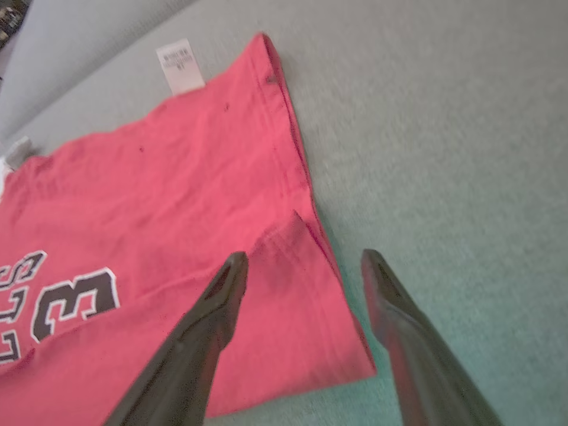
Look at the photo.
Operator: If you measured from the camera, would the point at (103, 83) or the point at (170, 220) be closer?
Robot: point at (170, 220)
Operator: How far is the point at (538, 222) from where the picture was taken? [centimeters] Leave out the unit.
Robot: 12.6
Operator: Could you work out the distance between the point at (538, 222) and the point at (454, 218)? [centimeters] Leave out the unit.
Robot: 3.6
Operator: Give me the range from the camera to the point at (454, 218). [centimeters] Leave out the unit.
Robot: 13.9
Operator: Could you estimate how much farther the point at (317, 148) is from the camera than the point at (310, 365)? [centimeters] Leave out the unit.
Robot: 5.2
